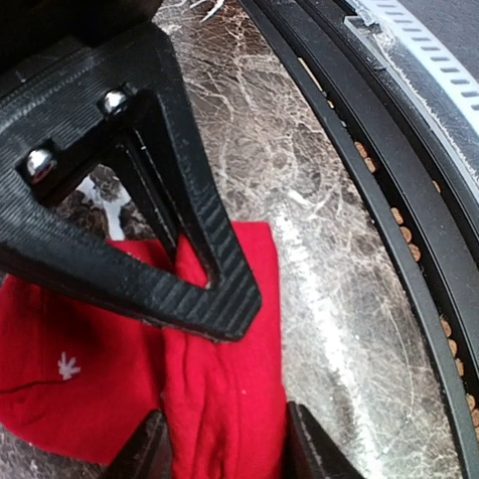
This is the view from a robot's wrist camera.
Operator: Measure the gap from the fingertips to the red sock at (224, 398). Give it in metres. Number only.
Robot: 0.014
